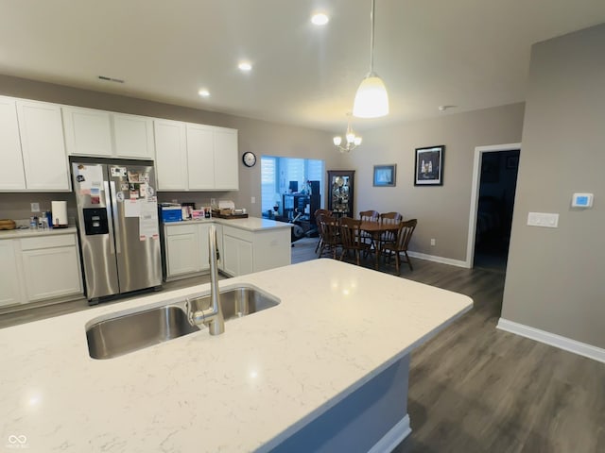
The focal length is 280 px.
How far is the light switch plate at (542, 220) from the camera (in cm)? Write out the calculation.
Endpoints: (527, 219), (558, 220)
Real size: about 28.1 cm
Size in the image = sqrt((558 - 527)^2 + (220 - 219)^2) = 31 px
Distance from the camera = focal length * real size / size in the image = 280 * 28.1 / 31 = 253.8 cm
